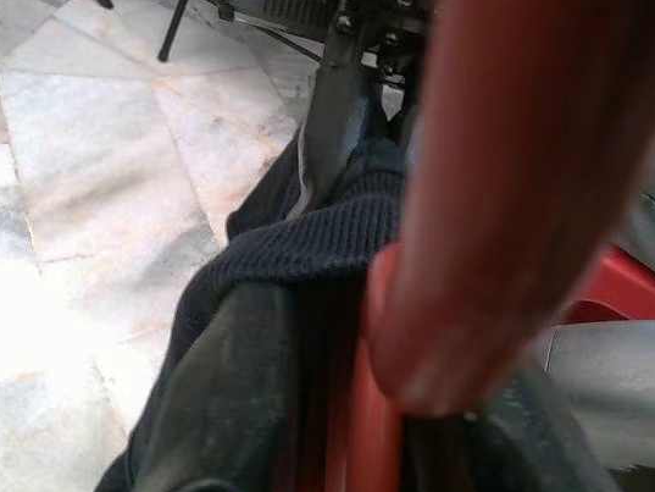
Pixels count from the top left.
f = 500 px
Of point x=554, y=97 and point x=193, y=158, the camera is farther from point x=193, y=158.
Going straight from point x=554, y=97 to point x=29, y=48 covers 1299 millimetres.
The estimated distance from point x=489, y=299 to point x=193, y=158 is 1030 millimetres.
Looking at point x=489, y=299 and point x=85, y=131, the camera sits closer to point x=489, y=299.
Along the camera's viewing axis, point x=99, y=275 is 835 millimetres out.
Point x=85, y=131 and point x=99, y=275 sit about 339 millimetres from each other.
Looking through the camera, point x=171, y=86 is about 1127 millimetres away.
